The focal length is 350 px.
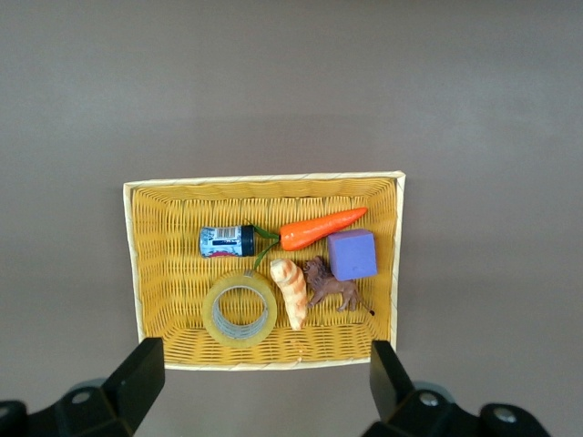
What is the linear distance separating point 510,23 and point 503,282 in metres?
0.394

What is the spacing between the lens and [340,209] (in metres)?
0.550

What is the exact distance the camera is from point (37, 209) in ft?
1.758

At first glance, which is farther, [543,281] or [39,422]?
[543,281]

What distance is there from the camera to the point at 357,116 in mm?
526

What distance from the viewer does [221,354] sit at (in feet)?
1.679

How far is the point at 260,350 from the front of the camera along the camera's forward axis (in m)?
0.517

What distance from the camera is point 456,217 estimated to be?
0.549 m

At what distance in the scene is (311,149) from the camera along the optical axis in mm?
534

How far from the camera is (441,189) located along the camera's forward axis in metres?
0.543

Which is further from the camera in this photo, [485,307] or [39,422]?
[485,307]

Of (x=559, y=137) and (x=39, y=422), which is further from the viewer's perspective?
(x=559, y=137)

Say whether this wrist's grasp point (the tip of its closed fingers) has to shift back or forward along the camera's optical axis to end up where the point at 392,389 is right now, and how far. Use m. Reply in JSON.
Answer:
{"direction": "back", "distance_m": 0.048}

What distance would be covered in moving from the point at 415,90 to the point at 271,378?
51.1 cm

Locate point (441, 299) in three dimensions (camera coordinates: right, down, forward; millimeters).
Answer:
(239, 128, 569)

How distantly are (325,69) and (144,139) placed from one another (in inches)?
11.35

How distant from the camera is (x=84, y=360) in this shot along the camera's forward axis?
1.890ft

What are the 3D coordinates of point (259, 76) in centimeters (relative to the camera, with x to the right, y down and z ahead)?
(-5.1, -21.0, 51.5)

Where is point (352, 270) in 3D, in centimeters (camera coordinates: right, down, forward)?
(8.3, 7.1, 49.5)

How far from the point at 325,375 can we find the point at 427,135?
42.0 centimetres

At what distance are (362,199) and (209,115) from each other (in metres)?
0.262

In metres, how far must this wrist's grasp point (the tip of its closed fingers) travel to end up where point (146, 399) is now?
0.056

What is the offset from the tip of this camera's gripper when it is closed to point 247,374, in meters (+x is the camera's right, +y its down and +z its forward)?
(-0.066, 0.197, 0.418)

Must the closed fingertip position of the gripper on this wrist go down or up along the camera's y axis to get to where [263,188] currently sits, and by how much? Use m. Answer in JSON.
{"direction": "up", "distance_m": 0.102}

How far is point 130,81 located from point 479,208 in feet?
1.838
